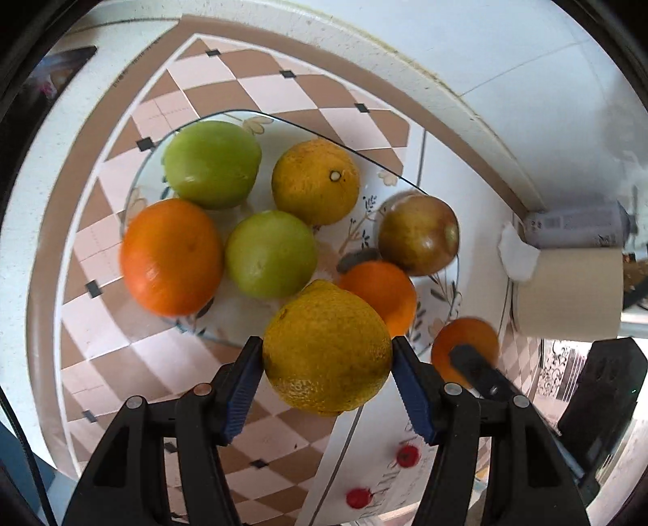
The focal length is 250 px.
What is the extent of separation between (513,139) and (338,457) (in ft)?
1.509

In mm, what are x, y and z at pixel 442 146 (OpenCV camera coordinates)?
(148, -163, 259)

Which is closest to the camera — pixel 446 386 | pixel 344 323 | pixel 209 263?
pixel 446 386

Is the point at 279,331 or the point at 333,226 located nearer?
the point at 279,331

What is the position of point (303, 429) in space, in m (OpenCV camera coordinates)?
(-0.020, 0.141, 0.195)

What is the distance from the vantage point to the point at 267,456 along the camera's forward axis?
181 millimetres

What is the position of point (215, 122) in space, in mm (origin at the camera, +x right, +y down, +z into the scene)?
(-65, -90, 115)

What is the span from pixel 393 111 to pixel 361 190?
0.423 ft

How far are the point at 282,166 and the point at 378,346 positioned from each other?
0.374 feet

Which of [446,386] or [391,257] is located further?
[391,257]

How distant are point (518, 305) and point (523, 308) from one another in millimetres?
12

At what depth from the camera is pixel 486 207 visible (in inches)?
11.51

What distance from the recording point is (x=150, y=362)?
0.483 feet

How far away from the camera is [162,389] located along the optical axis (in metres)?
0.150

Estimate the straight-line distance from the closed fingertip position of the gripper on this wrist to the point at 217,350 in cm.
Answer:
9.3

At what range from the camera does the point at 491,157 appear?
11.13 inches

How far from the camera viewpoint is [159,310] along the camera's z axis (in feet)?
0.354

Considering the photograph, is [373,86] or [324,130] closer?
[324,130]

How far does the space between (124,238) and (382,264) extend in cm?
16.1

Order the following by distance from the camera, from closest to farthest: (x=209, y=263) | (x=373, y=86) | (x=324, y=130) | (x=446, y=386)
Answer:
(x=446, y=386), (x=209, y=263), (x=324, y=130), (x=373, y=86)

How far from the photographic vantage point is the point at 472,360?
13.1 centimetres

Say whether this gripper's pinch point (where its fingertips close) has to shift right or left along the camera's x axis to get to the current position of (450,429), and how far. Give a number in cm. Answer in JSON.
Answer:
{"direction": "right", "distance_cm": 3.5}

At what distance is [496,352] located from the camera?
0.143m

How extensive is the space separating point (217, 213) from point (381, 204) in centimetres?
13.6

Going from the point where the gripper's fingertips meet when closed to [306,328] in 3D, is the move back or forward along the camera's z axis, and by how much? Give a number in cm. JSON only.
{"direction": "back", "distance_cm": 3.6}

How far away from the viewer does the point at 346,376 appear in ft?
0.297

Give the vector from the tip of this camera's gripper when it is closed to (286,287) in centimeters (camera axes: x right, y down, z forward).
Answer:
(-2.1, -2.8, 0.4)
